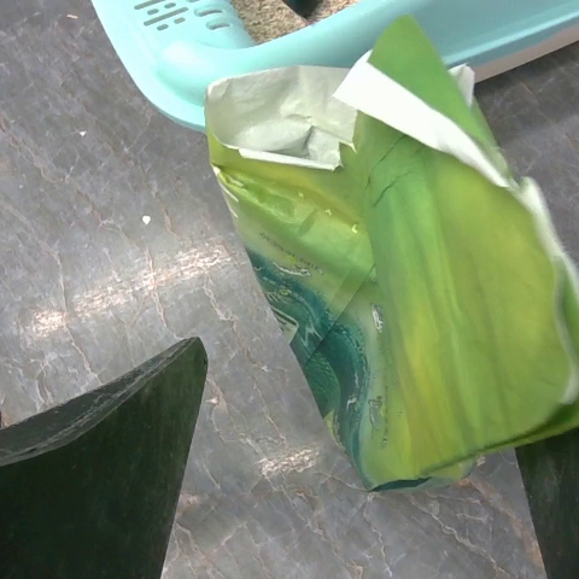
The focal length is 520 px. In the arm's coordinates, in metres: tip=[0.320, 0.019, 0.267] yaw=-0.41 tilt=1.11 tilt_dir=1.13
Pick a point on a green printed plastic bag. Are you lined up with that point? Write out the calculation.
Green printed plastic bag: pixel (414, 268)
Spot straight below the gripper: (337, 383)
Error right in the image ≈ 0.015 m
Error up in the image ≈ 0.020 m
Image right, in the arm's axes = (cos(yaw), sin(yaw)) = (cos(-0.41), sin(-0.41)) = (0.917, -0.399)
Image up, in the arm's axes = (-sin(yaw), cos(yaw)) = (0.399, 0.917)
Move = error right · image right + error up · image up = 0.015 · (0.917, -0.399) + 0.020 · (0.399, 0.917) = (0.022, 0.012) m
Goal = tip + move = (0.320, 0.019) + (0.022, 0.012) = (0.342, 0.031) m
Distance to move = √(0.022² + 0.012²) = 0.025 m
Lined up (within 0.02 m)? 0.025 ≥ 0.02, so no
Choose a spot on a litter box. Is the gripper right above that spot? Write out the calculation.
Litter box: pixel (183, 42)
Spot straight below the gripper: (337, 383)
Error right in the image ≈ -0.097 m
Error up in the image ≈ 0.210 m
Image right, in the arm's axes = (cos(yaw), sin(yaw)) = (cos(-0.41), sin(-0.41)) = (0.917, -0.399)
Image up, in the arm's axes = (-sin(yaw), cos(yaw)) = (0.399, 0.917)
Move = error right · image right + error up · image up = -0.097 · (0.917, -0.399) + 0.210 · (0.399, 0.917) = (-0.005, 0.231) m
Goal = tip + move = (0.320, 0.019) + (-0.005, 0.231) = (0.315, 0.250) m
Distance to move = √((-0.005)² + 0.231²) = 0.231 m
Lined up (within 0.02 m)? 0.231 ≥ 0.02, so no
